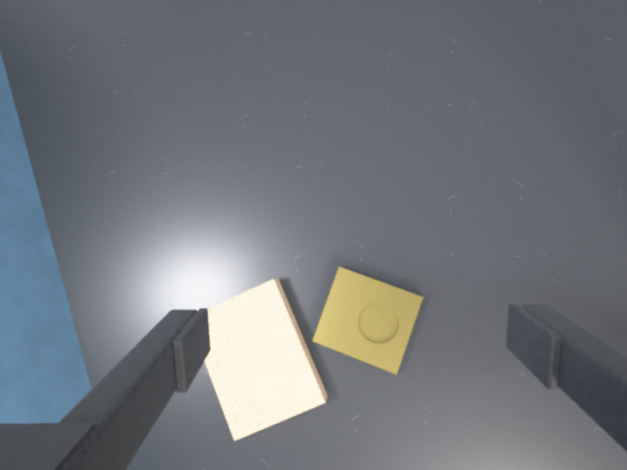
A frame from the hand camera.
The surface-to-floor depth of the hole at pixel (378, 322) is 0.3 cm.
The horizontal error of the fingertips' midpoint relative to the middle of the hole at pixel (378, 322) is 3.4 cm.
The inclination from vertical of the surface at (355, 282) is 90 deg.
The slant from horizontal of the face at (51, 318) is 90 deg.
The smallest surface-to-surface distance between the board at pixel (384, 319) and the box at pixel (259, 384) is 1.0 cm.
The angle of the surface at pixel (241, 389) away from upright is 90 deg.
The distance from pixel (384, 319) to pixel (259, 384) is 14.7 cm.
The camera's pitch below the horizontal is 80 deg.
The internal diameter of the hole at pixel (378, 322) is 4.2 cm.
